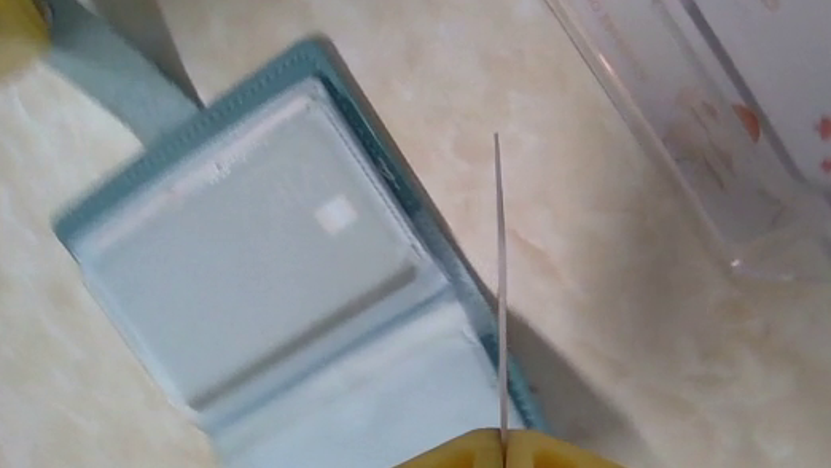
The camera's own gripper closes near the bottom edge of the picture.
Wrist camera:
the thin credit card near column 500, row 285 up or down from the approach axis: Down.
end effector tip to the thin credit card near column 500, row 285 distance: 9.6 cm.
